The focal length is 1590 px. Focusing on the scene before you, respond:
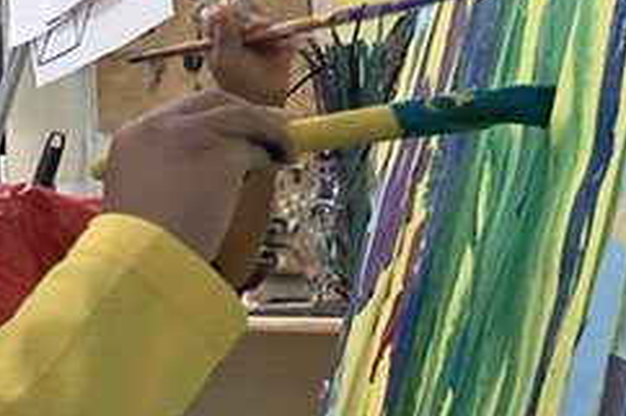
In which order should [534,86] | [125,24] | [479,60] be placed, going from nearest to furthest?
[534,86] < [479,60] < [125,24]

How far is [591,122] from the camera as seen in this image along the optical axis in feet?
1.87

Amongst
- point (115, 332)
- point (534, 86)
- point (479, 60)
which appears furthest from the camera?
point (479, 60)

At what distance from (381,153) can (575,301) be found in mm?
900

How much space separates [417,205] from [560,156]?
0.37 meters

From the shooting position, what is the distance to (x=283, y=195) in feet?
6.67

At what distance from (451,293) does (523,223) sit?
0.14 meters

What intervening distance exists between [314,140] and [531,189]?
11 centimetres

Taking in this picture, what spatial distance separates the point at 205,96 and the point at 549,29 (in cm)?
18

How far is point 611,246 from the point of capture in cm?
49

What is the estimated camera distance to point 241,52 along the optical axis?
0.94 metres

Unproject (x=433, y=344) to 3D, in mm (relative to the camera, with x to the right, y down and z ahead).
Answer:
(58, 67, 782)

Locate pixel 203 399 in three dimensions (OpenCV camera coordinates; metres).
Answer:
(-0.16, 0.28, 2.31)

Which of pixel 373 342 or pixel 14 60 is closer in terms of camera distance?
pixel 373 342

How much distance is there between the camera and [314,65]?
1858 millimetres

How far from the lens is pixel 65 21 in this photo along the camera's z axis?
1.89 m

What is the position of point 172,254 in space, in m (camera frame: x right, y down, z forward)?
(-0.05, 0.02, 0.52)

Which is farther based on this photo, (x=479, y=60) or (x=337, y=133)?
(x=479, y=60)

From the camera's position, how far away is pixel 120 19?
180 cm

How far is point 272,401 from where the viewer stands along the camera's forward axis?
7.27 feet

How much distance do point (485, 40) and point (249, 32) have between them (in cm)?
14

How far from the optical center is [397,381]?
0.87m
